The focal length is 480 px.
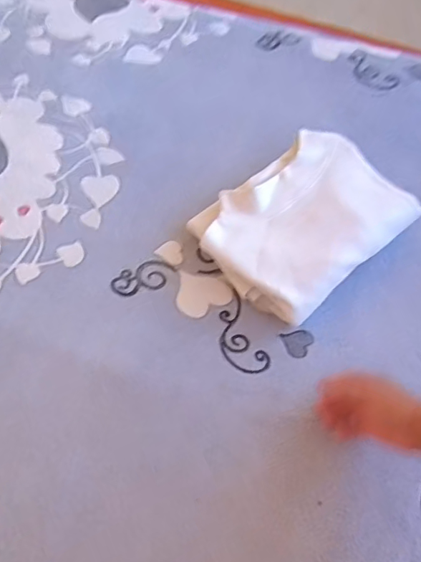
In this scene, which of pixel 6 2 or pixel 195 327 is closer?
pixel 195 327

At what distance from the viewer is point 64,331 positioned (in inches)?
28.02

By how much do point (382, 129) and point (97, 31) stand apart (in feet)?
1.89

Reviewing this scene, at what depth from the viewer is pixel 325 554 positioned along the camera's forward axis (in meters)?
0.55

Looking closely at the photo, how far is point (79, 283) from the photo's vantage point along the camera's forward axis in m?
0.75

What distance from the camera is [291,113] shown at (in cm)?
91.1

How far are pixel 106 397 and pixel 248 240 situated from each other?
29.3cm

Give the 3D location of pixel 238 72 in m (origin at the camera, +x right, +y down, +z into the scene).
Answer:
(0.055, -0.388, 0.948)

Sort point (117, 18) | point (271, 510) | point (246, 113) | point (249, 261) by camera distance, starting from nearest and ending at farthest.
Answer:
point (271, 510) → point (249, 261) → point (246, 113) → point (117, 18)

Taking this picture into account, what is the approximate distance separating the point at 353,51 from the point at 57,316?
0.73 m

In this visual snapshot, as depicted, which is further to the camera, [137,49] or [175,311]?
[137,49]

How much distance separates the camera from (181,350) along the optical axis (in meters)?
0.68

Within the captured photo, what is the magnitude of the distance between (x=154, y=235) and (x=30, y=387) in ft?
0.95

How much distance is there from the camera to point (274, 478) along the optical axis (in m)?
0.60

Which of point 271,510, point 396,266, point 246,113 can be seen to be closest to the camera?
point 271,510

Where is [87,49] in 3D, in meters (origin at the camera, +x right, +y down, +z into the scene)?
(-0.229, -0.433, 0.978)

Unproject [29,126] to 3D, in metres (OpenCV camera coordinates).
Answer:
(-0.312, -0.265, 0.893)

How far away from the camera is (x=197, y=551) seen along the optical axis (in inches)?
22.28

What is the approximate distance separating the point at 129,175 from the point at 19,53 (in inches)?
14.34

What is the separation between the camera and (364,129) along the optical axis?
2.906 feet

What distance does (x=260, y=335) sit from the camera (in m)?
0.70

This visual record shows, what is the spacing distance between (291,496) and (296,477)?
2.4 centimetres

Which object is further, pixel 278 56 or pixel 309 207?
pixel 278 56
